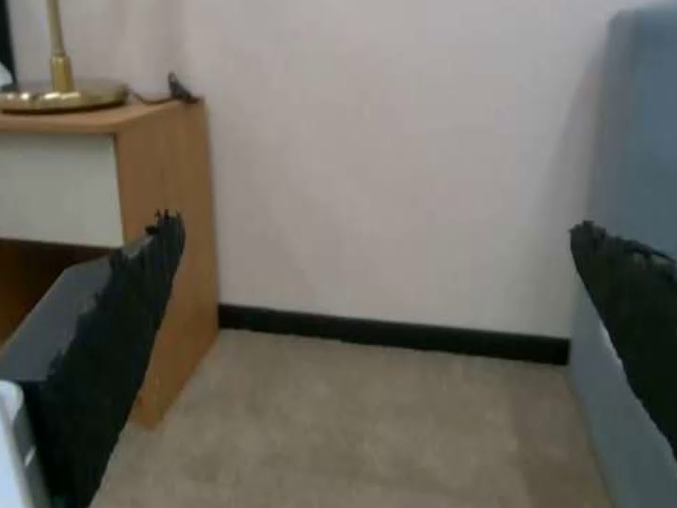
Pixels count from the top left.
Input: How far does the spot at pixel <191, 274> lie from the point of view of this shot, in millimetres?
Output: 989 millimetres.
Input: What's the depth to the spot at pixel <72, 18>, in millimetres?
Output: 1042 millimetres.
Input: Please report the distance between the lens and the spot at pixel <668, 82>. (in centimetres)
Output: 71.8 centimetres.
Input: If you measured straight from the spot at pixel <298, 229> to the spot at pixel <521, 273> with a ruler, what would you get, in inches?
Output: 19.8 inches.
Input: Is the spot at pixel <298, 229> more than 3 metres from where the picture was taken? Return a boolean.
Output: False
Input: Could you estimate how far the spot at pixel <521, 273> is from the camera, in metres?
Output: 0.996 metres.
